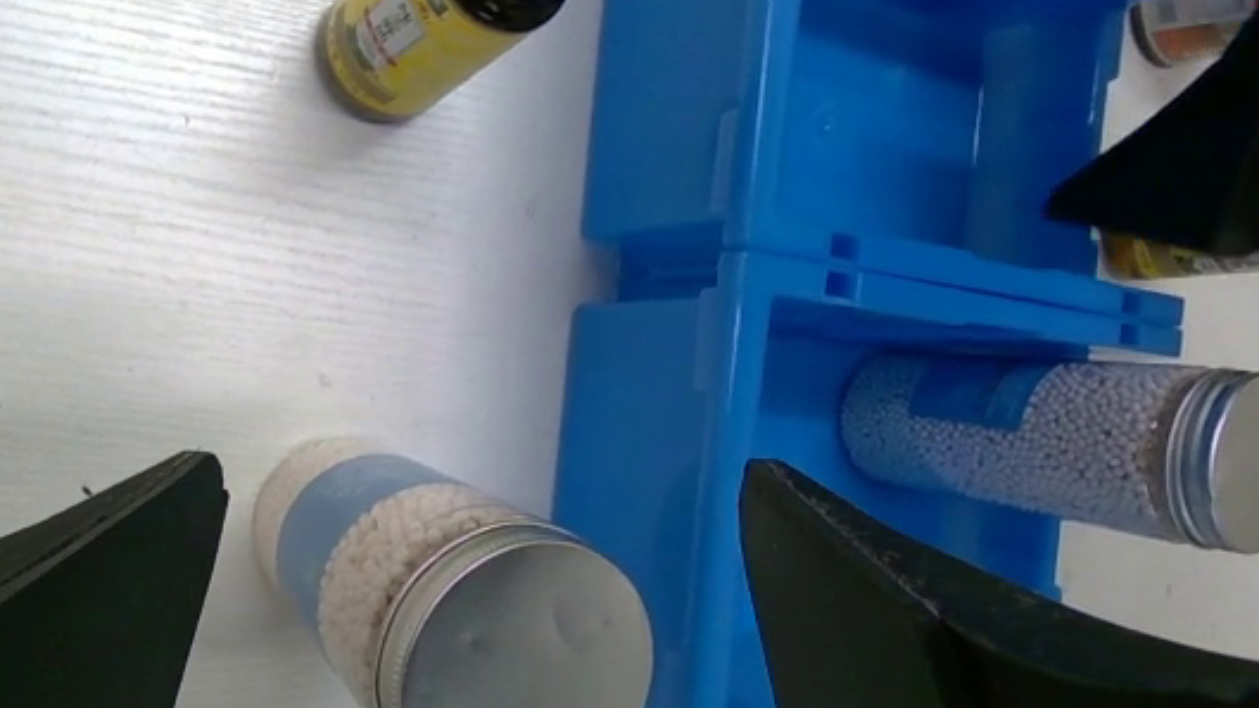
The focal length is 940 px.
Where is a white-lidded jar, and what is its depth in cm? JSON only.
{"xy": [488, 637], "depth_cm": 17.8}
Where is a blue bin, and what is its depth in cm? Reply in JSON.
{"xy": [699, 376], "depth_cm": 25.9}
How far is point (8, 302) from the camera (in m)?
0.274
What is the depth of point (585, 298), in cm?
35.4
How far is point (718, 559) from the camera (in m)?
0.250
